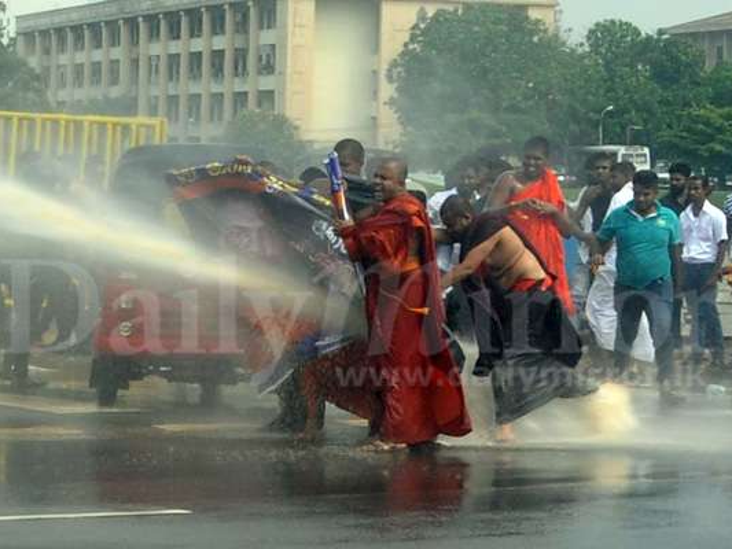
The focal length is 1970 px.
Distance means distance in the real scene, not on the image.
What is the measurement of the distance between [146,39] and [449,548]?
3922cm

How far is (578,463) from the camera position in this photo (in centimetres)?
1141

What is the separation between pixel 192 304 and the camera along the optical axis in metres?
13.7

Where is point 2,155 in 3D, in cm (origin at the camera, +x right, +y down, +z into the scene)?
(-355, -116, 1922)

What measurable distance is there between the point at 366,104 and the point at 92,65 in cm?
1758

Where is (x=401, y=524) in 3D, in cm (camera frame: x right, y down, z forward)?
(16, 114, 893)

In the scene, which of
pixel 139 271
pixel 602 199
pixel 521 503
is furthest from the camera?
pixel 602 199

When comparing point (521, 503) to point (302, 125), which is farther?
point (302, 125)

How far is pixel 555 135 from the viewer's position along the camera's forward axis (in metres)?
78.9

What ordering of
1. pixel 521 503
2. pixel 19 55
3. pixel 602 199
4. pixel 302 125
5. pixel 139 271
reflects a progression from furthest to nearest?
pixel 302 125
pixel 19 55
pixel 602 199
pixel 139 271
pixel 521 503

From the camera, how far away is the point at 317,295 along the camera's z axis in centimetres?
1280

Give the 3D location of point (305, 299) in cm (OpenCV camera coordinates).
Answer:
(-39, 17, 1283)

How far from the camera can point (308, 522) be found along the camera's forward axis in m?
8.94

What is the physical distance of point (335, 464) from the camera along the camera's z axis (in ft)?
37.0

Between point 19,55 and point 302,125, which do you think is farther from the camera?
point 302,125

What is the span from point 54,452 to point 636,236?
564 centimetres

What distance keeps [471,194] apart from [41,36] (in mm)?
28749

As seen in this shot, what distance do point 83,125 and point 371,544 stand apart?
11.9 meters

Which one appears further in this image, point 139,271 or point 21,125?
point 21,125

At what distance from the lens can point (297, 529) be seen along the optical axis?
8.72 meters

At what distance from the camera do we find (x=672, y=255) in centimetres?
1549

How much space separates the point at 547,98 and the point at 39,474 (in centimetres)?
6469

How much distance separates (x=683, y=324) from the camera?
19.4 metres
